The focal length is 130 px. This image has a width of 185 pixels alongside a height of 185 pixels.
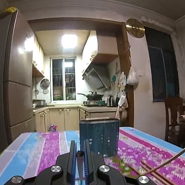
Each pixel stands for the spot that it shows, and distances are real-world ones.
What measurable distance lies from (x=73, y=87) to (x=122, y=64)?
2238 millimetres

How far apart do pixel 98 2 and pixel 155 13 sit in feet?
3.683

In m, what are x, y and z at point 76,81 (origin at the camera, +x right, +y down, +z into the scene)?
(-0.469, -0.345, 3.883)

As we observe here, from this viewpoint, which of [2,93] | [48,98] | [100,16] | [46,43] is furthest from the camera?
[48,98]

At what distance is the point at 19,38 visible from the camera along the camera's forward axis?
0.966 meters

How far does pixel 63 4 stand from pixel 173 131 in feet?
8.744

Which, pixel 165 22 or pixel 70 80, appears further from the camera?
pixel 70 80

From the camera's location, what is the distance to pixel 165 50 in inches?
82.21

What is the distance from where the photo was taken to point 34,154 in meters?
0.434

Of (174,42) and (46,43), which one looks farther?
(46,43)

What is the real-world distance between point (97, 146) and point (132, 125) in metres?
1.441

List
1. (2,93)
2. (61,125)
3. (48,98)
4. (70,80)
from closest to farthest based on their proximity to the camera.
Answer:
1. (2,93)
2. (61,125)
3. (48,98)
4. (70,80)

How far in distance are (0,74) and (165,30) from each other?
109.37 inches

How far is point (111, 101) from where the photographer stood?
2.267m

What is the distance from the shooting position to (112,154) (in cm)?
42.8

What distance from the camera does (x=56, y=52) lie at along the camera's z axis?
11.489 ft

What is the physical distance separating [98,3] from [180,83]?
204.6 cm

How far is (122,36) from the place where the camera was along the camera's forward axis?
182.8 cm

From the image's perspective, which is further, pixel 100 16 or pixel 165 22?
pixel 165 22

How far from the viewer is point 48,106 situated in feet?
10.157

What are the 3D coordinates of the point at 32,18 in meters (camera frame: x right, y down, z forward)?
(-0.826, -1.123, 1.516)

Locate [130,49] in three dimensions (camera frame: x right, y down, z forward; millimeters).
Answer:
(570, -651, 1779)

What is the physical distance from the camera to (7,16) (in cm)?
84.1
